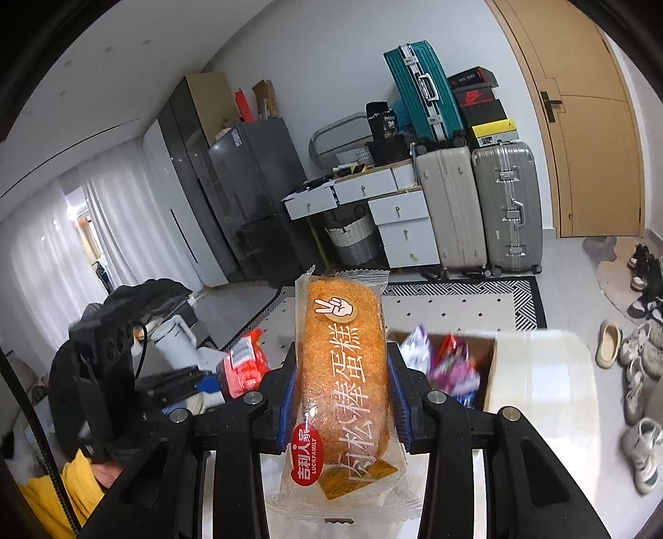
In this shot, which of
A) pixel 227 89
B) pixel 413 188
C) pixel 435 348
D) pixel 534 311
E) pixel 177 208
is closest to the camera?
pixel 435 348

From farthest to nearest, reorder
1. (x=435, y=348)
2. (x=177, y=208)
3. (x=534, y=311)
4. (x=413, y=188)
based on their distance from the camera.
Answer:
1. (x=177, y=208)
2. (x=413, y=188)
3. (x=534, y=311)
4. (x=435, y=348)

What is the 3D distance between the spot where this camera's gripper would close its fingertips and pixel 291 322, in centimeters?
176.3

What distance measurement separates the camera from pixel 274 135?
6.212 ft

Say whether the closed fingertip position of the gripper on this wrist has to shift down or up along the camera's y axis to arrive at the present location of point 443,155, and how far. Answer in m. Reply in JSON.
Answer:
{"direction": "up", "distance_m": 0.765}

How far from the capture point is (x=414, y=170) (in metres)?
1.350

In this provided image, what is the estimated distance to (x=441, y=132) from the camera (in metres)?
1.159

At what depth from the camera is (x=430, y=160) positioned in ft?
4.033

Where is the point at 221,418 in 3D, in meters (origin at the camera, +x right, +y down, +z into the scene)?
(-0.038, 0.040, 0.065)

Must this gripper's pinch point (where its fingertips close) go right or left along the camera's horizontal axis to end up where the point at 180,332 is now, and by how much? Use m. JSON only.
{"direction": "left", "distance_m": 0.718}

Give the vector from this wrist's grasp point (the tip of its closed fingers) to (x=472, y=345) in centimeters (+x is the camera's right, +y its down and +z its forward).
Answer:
(21.7, 6.1, 25.5)

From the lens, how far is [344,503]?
7.5 centimetres

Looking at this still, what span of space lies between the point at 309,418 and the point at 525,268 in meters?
1.663

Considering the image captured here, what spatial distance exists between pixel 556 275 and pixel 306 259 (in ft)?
6.407

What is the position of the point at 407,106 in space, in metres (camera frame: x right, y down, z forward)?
(0.374, -1.064, 1.176)

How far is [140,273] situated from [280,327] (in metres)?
2.522

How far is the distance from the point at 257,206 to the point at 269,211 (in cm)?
15.9

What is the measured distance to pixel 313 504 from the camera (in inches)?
2.92

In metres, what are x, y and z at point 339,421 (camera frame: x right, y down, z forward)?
(-0.002, 0.052, 0.089)

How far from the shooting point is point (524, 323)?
1030 millimetres

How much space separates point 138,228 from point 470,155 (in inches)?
150.85

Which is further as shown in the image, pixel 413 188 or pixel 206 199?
pixel 206 199

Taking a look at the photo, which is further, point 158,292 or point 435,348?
point 158,292

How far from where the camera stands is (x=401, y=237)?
1632mm

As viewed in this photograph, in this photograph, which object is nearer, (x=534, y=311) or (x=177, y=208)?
(x=534, y=311)

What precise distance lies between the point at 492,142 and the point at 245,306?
245.7 cm

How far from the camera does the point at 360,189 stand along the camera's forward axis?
5.067 ft
